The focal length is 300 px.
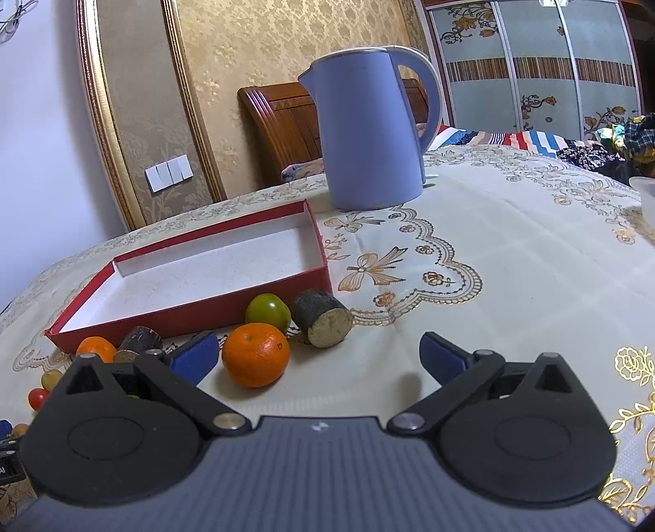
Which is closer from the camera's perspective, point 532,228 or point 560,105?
point 532,228

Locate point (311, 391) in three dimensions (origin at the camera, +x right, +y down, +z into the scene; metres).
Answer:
(-0.005, 0.081, 0.173)

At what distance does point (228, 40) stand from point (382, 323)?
143.4 cm

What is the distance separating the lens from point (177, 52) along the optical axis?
0.89 m

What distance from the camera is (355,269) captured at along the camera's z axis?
0.29 meters

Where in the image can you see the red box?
[197,315]

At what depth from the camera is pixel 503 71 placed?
94.52 inches

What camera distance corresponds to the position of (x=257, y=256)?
357 mm

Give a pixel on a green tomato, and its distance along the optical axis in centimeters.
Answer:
(268, 313), 21.3 centimeters

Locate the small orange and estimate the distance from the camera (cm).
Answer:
(256, 354), 17.5 cm

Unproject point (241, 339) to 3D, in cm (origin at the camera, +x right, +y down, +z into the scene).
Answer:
(-4.9, 5.0, 18.4)

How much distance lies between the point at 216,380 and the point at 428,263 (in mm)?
203

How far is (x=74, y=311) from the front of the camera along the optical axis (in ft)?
0.96

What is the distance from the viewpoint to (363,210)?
0.43 metres

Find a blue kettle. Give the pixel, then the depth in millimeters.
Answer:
(369, 131), 387 millimeters

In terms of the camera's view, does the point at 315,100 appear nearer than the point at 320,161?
Yes

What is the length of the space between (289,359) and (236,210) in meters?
0.44

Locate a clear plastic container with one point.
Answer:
(645, 197)

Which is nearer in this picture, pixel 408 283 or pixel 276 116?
pixel 408 283

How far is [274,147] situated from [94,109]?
760 millimetres

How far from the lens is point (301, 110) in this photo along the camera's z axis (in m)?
1.36

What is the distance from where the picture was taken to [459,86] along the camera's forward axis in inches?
113.20
